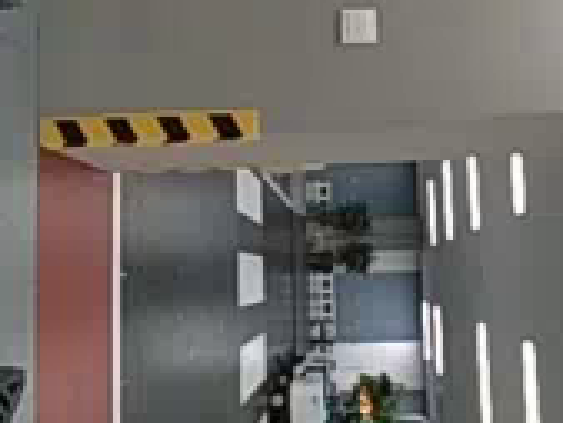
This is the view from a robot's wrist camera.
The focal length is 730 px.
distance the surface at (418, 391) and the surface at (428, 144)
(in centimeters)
927.5 centimeters
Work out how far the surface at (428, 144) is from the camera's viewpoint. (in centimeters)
287.2 centimeters
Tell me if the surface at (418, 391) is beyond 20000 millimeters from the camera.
no
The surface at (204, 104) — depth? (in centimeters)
253.2 centimeters
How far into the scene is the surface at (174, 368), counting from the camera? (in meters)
4.539 meters
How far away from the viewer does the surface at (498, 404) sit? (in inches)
317.6 inches
